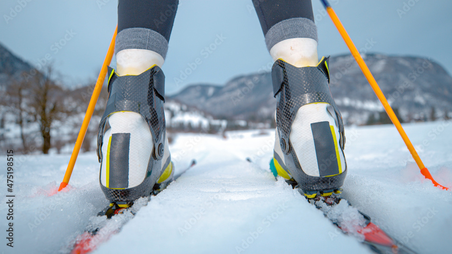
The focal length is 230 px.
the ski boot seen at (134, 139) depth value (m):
0.338
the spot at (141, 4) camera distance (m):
0.389
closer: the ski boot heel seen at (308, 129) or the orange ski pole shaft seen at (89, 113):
ski boot heel
